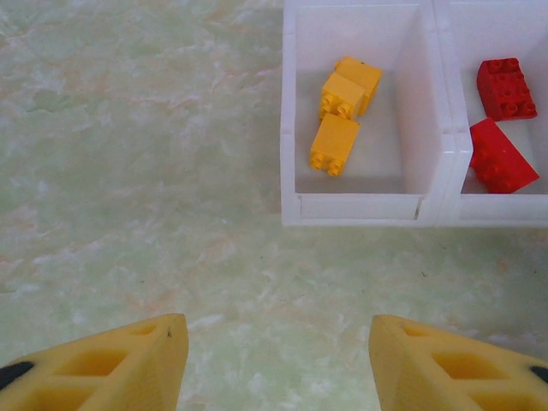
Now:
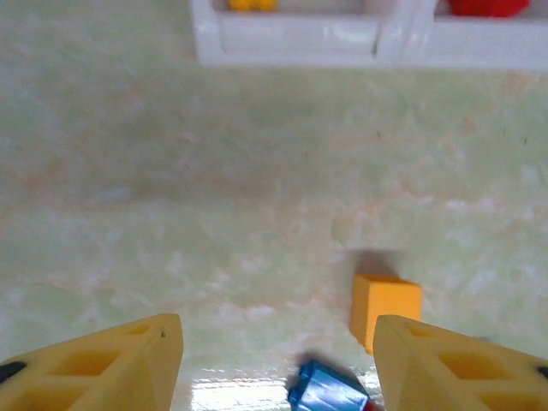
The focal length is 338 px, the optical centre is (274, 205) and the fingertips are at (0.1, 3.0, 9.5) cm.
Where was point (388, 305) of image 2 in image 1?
out of view
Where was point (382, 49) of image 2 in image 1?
[422, 215]
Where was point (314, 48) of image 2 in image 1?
[371, 215]
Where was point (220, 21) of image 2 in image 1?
[301, 198]
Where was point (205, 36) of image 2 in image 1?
[289, 208]
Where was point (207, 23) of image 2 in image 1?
[291, 199]
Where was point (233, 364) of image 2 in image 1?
out of view
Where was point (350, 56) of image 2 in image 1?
[398, 219]
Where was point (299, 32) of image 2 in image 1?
[360, 205]
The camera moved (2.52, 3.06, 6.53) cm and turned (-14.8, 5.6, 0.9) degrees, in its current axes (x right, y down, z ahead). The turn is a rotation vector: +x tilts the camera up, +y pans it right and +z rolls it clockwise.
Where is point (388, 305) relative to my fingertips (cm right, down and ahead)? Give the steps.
In image 1: out of view, so can't triangulate
Depth by eye ~ 19.4 cm
Right of the camera = (x - centre x) * depth / focal length = (388 - 274) * 19.4 / 338 = 6.5 cm
Down from the camera = (y - centre y) * depth / focal length = (305 - 205) * 19.4 / 338 = 5.7 cm
Offset = (right, down, depth) - fingertips = (6.5, 5.7, 19.4) - (0.1, 3.0, 9.5) = (6.4, 2.7, 9.9) cm
Between the fingers? no
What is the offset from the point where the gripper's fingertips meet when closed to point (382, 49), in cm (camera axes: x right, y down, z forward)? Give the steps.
In image 1: (422, 215)
Lens distortion: small
Without the rotation = (422, 215) rotated by (14.8, -5.6, -0.9) degrees = (387, 125)
Disparity in y = 125 - 49 = 76 px
Pixels from centre = 125 - 205 = -80 px
Depth = (focal length * move down - pixels from centre * move ahead) / disparity = (338 * 3.06 - (-80) * 6.53) / 76 = (1034.28 - (-522.4)) / 76 = 1556.68 / 76 = 20.5 cm
Right of the camera = (x - centre x) * depth / focal length = (382 - 274) * 20.5 / 338 = 6.6 cm
Down from the camera = (y - centre y) * depth / focal length = (49 - 205) * 20.5 / 338 = -9.5 cm
Offset = (right, down, depth) - fingertips = (6.6, -9.5, 20.5) - (0.1, 3.0, 9.5) = (6.5, -12.5, 11.0) cm
Between the fingers? no
